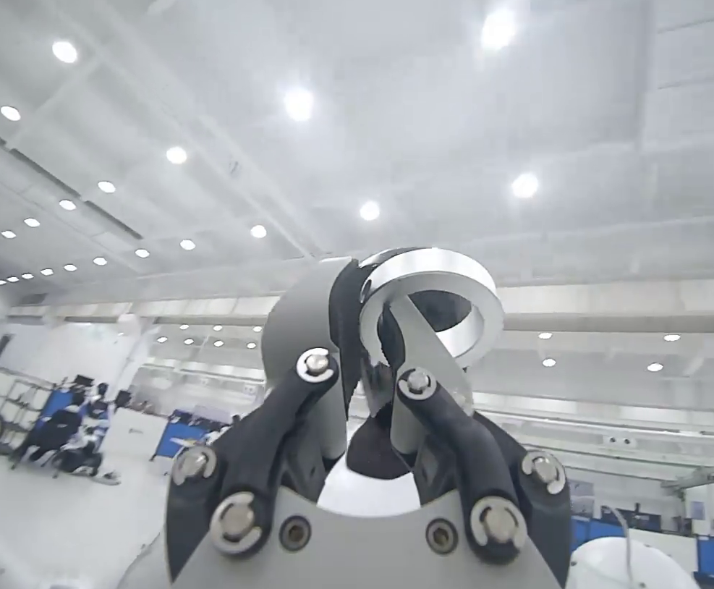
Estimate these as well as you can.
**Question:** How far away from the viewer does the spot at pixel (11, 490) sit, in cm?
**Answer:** 325.4 cm

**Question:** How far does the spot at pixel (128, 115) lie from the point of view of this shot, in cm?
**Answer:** 480.0 cm

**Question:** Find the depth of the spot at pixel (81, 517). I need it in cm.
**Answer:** 325.4 cm

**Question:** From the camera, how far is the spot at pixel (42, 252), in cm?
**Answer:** 734.5 cm

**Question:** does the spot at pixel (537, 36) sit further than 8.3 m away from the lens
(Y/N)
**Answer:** N

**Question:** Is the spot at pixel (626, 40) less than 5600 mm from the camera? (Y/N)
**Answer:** Y

